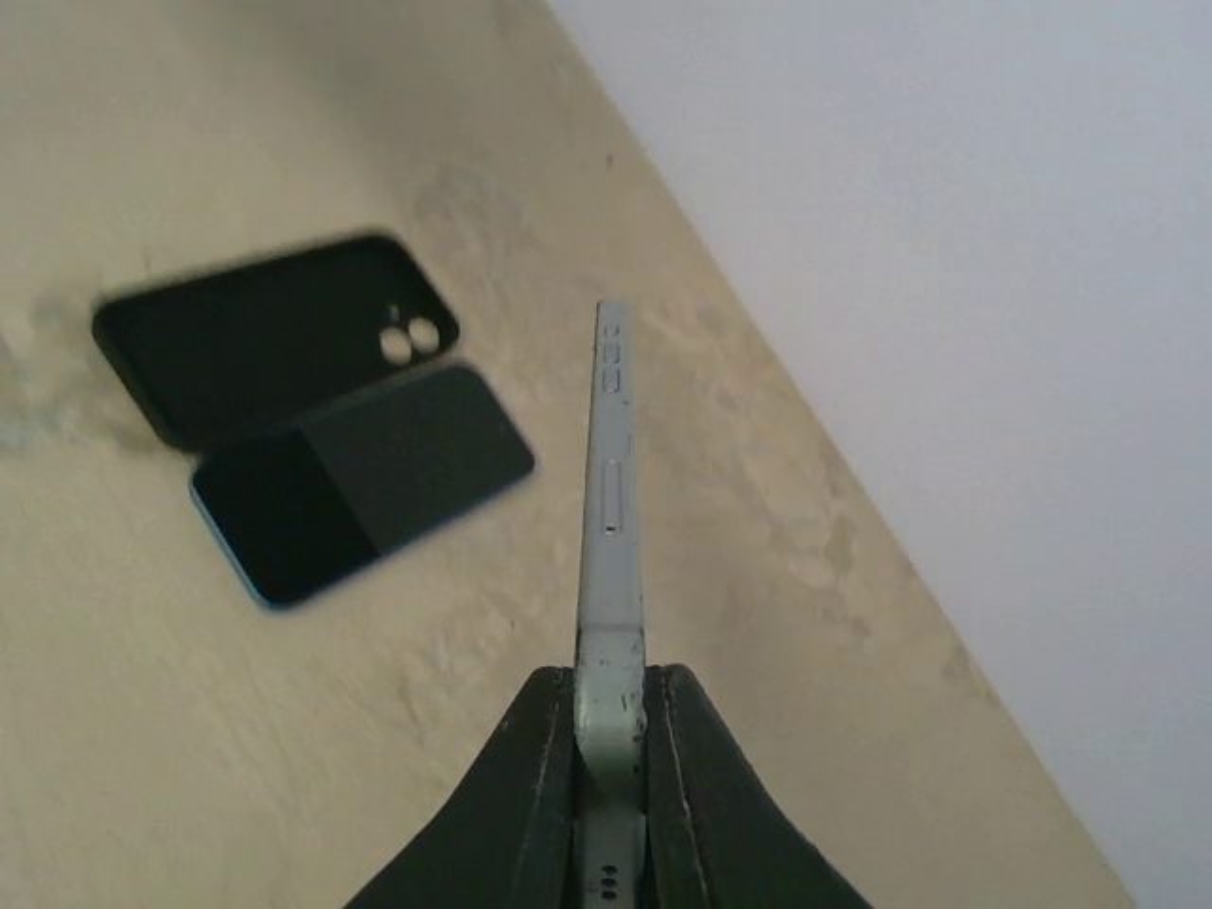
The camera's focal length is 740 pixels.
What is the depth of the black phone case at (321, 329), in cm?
34.6
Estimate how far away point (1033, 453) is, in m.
0.451
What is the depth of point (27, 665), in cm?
24.5
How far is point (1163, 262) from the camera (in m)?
0.373
